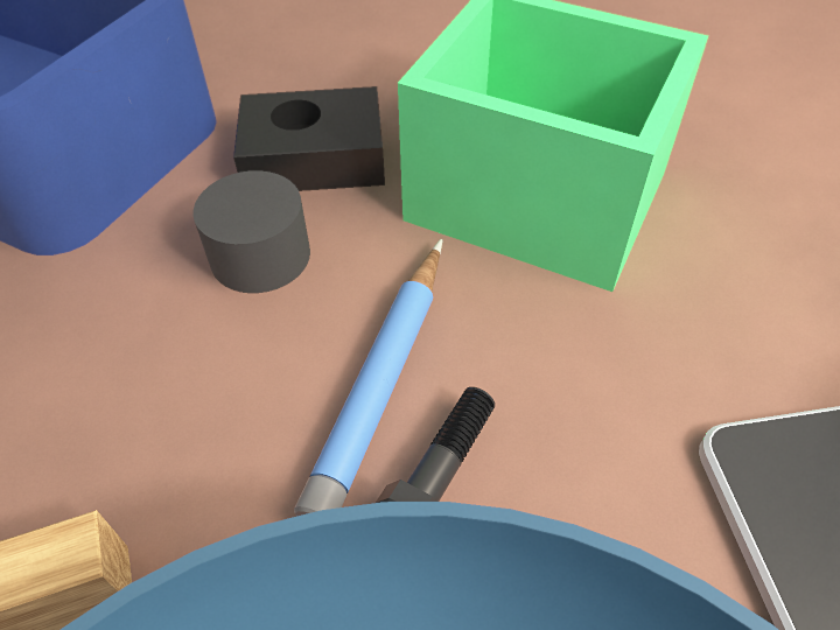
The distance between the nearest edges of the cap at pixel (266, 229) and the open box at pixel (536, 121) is 4.1 cm.
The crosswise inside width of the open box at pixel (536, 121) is 6.5 cm.
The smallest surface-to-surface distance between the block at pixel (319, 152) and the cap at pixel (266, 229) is 1.8 cm.
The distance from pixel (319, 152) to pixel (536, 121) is 10.4 cm.
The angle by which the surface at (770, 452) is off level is 0 degrees.
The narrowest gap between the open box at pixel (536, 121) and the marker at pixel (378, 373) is 0.9 cm.
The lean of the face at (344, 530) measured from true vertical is 5 degrees.
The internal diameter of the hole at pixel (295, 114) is 2.3 cm.
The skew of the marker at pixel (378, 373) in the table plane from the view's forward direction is 20 degrees.
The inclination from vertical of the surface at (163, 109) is 0 degrees.
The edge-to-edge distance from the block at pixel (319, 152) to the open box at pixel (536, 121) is 1.8 cm.
